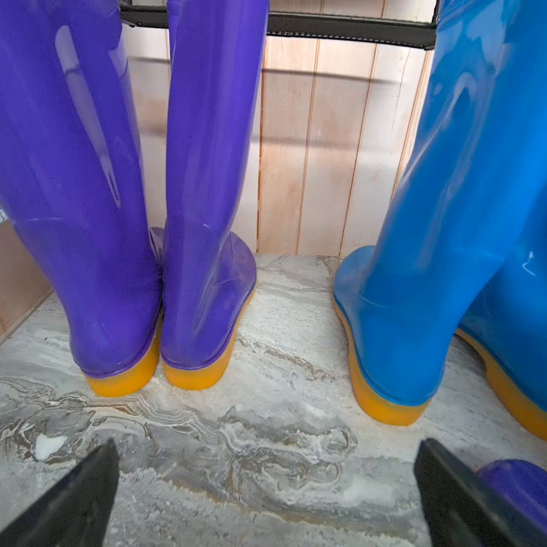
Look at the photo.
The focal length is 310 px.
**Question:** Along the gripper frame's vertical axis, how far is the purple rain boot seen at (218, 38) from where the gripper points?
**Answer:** You'd move 4.5 in up.

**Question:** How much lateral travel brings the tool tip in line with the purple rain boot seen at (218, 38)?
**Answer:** Probably 0.8 in to the left.

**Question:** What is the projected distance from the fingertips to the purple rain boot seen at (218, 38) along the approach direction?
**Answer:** The purple rain boot seen at (218, 38): 3.8 in.

